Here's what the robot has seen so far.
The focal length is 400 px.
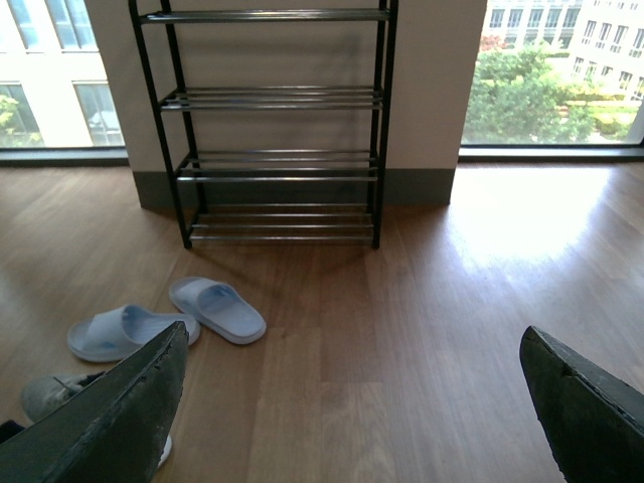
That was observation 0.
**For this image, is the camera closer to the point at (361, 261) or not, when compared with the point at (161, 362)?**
no

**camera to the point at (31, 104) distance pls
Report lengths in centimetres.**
159 cm

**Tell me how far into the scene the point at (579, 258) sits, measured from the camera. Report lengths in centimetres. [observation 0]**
100 cm

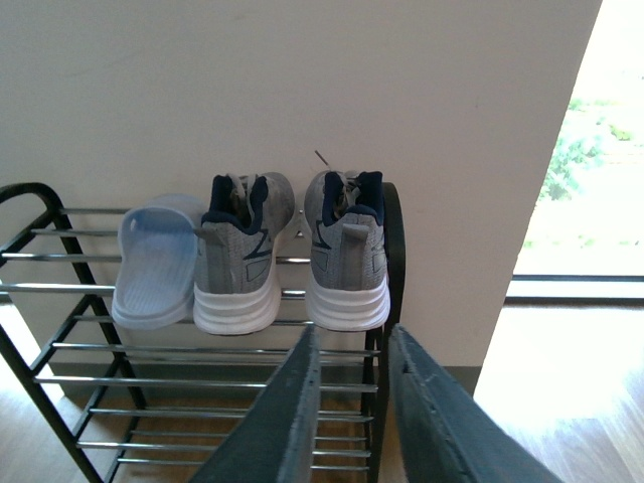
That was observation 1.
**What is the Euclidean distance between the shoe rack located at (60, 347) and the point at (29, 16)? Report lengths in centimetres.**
43 cm

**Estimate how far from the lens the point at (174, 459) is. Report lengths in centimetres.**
77 cm

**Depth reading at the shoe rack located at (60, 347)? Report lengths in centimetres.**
58 cm

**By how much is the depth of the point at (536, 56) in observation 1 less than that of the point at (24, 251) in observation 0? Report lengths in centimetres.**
54 cm

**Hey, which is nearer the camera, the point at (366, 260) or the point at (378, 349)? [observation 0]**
the point at (378, 349)

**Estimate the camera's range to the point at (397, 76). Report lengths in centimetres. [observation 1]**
50 cm

